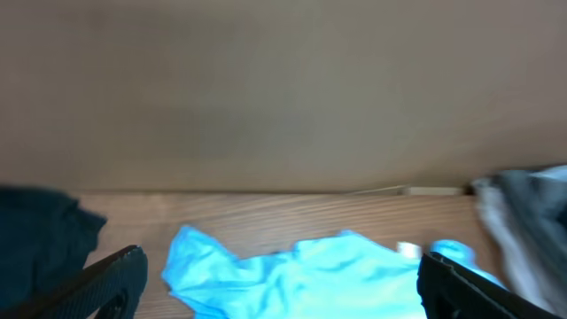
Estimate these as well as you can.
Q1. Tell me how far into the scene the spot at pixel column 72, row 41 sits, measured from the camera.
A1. about 19.1 centimeters

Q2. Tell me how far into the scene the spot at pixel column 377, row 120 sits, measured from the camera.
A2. about 32.6 centimeters

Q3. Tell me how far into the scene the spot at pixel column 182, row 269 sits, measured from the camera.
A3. about 36.2 centimeters

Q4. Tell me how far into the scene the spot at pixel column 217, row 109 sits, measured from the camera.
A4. about 27.4 centimeters

